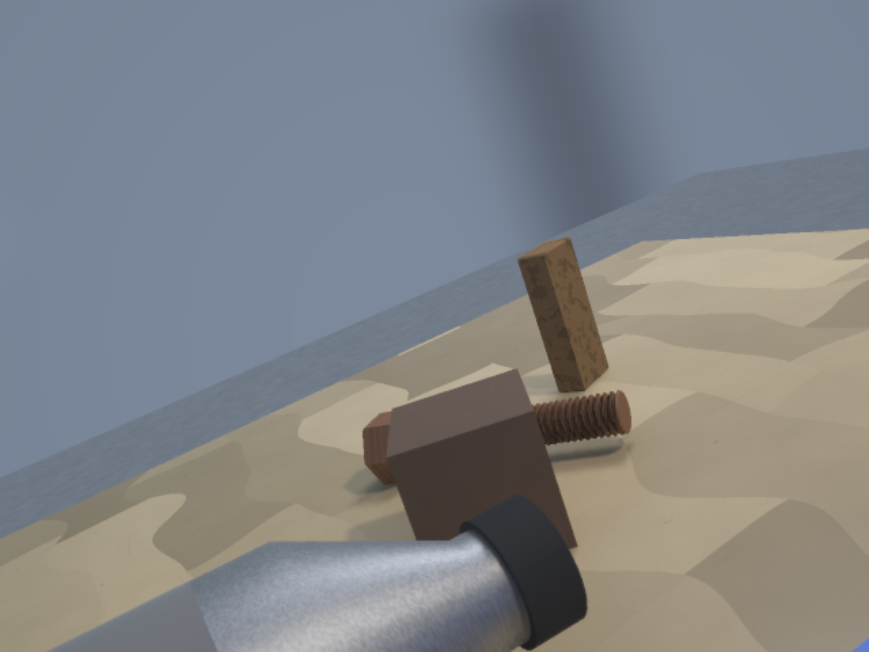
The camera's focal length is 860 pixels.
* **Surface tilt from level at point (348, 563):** 30°
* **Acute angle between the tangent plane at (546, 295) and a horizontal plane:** 90°
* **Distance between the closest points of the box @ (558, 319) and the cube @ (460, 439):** 85mm
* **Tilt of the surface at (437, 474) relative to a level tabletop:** 90°
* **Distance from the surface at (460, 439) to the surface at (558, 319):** 134mm
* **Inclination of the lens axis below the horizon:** 12°
